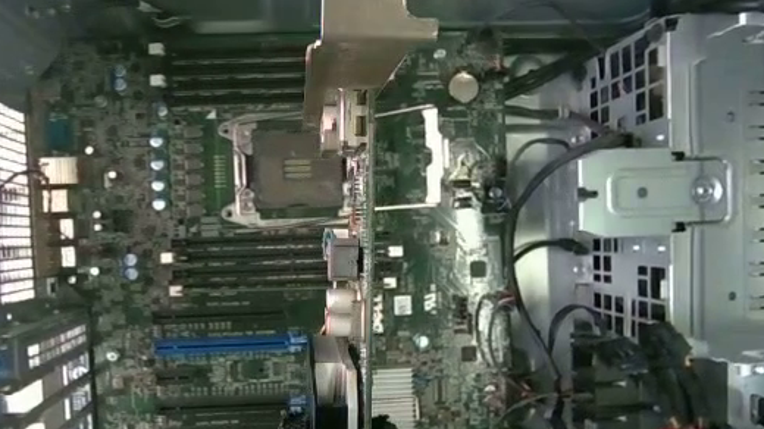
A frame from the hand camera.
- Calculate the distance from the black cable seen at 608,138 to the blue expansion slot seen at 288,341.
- Approx. 23.0cm
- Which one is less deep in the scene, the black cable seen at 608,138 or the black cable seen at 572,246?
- The black cable seen at 608,138
